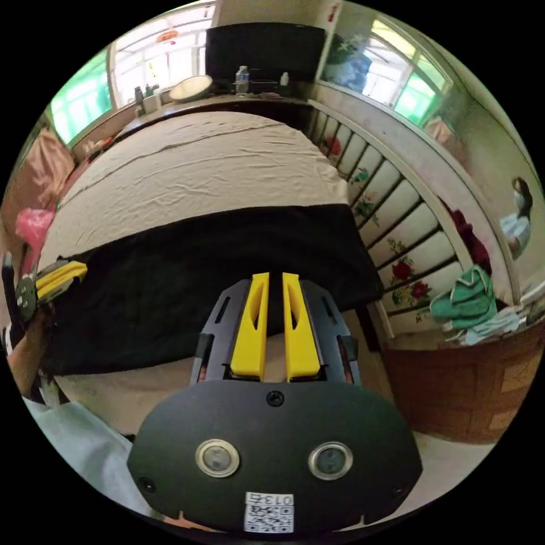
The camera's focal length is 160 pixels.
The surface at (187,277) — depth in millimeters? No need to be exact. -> 262
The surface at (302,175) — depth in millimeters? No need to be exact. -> 402
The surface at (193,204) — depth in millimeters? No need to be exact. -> 327
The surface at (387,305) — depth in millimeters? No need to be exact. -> 783
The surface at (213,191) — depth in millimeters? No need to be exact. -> 346
